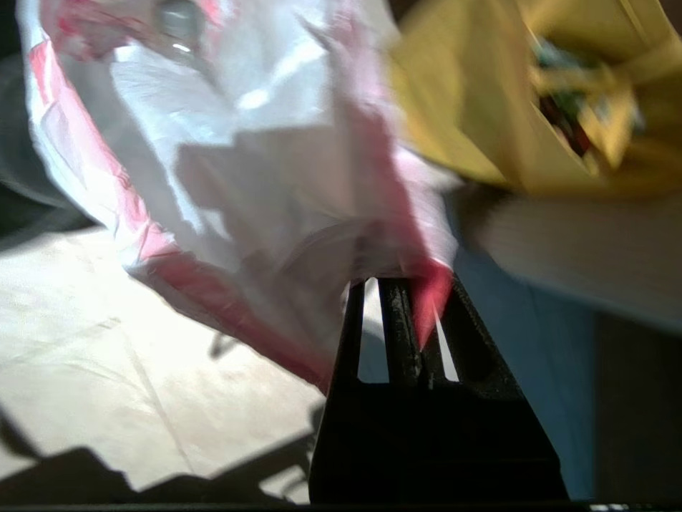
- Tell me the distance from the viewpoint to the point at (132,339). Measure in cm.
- It's about 65.7 centimetres away.
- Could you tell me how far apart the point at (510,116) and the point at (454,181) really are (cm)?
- Close to 21.2 centimetres.
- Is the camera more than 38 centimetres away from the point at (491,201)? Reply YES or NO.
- YES
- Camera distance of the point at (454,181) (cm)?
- 72.0 centimetres.
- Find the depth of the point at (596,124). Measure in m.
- Looks like 0.410 metres.
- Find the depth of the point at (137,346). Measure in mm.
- Somewhere near 659 millimetres.
